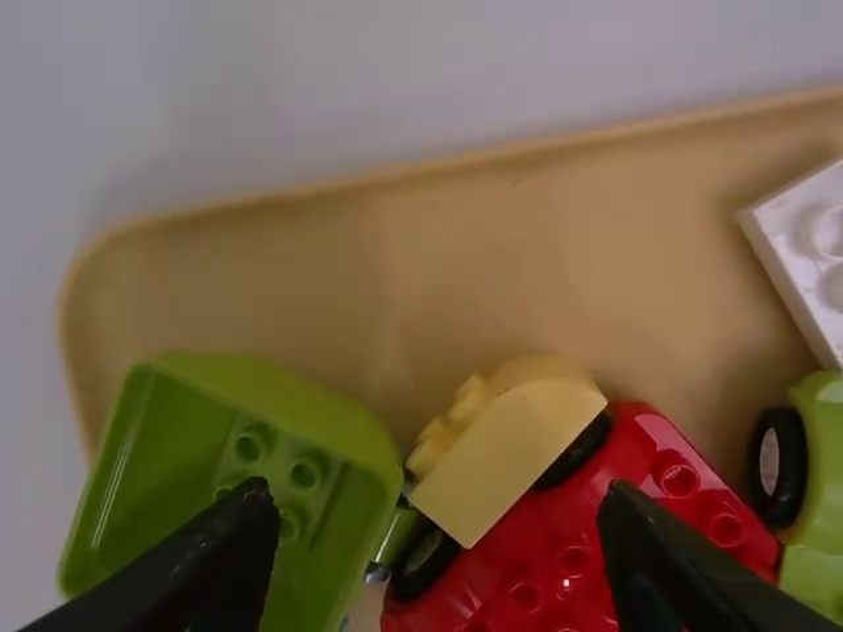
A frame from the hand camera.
Lateral offset direction of the open green block seen at <357, 421> relative to the TCP: left or right? Answer: Relative to the gripper, the open green block seen at <357, 421> is on the left.
Let me know if the red vehicle seen at <553, 568> or the wooden tray seen at <329, 263> is nearer to the fingertips. Answer: Out of the red vehicle seen at <553, 568> and the wooden tray seen at <329, 263>, the TCP is closer to the red vehicle.
Where along the depth axis is the open green block seen at <357, 421>, counting from the camera (mm)? Answer: From the look of it, the open green block seen at <357, 421> is 128 mm from the camera.
